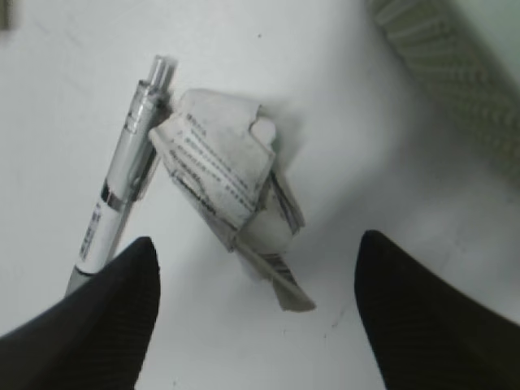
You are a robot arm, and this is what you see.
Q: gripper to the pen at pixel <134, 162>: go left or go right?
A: left
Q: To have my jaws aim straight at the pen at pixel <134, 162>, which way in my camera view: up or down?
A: up
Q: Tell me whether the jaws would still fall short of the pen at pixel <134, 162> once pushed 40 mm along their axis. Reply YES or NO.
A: YES
